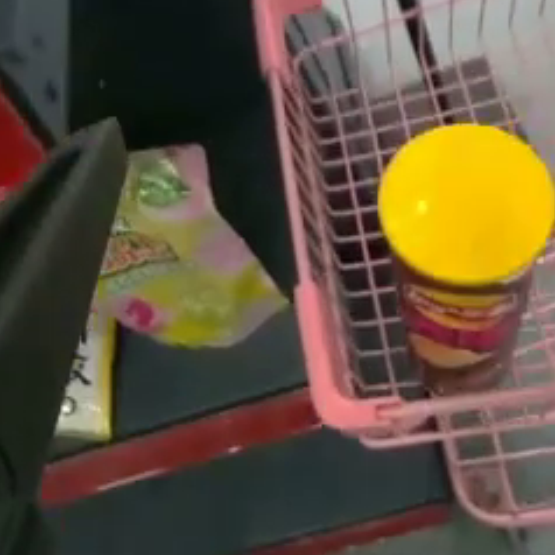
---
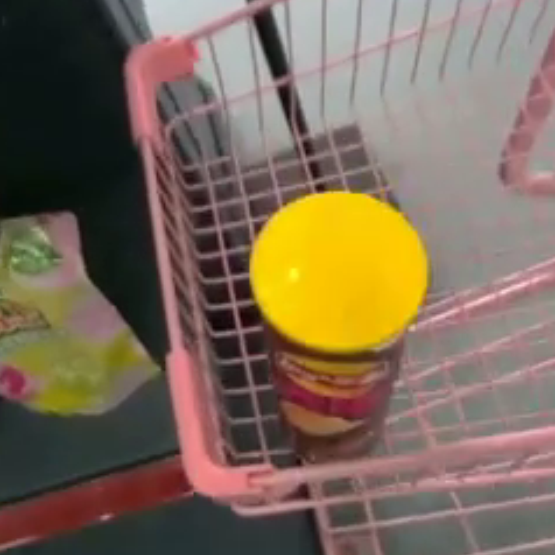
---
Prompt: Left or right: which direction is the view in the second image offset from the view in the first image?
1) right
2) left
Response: 1)

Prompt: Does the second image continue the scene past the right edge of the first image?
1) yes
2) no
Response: 1)

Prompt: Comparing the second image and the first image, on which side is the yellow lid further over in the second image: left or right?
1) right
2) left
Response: 2)

